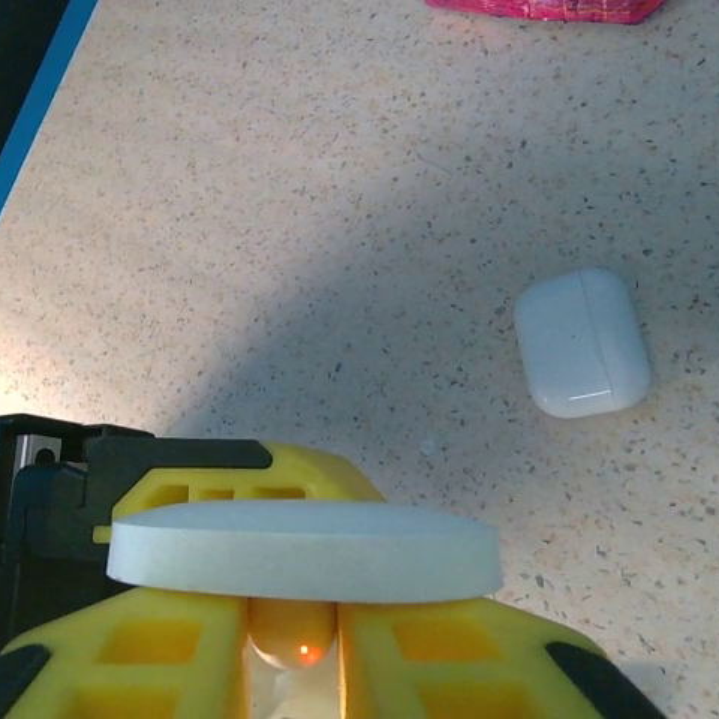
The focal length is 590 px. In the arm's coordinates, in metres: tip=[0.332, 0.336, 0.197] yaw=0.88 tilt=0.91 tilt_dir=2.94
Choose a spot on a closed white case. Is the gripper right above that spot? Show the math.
Closed white case: pixel (578, 340)
Going straight down, the gripper lands at: (523, 560)
Error right in the picture ~ 0.035 m
Error up in the picture ~ 0.083 m
Picture right, in the arm's axes = (cos(yaw), sin(yaw)) = (cos(0.88), sin(0.88)) = (0.637, 0.771)
Picture up, in the arm's axes = (-sin(yaw), cos(yaw)) = (-0.771, 0.637)
Move = error right * picture right + error up * picture up = 0.035 * (0.637, 0.771) + 0.083 * (-0.771, 0.637) = (-0.042, 0.080) m
Goal = tip + move = (0.332, 0.336) + (-0.042, 0.080) = (0.290, 0.416) m
Length of the move = sqrt((-0.042)**2 + 0.080**2) = 0.090 m
Lined up (within 0.02 m)? 0.090 >= 0.02, so no
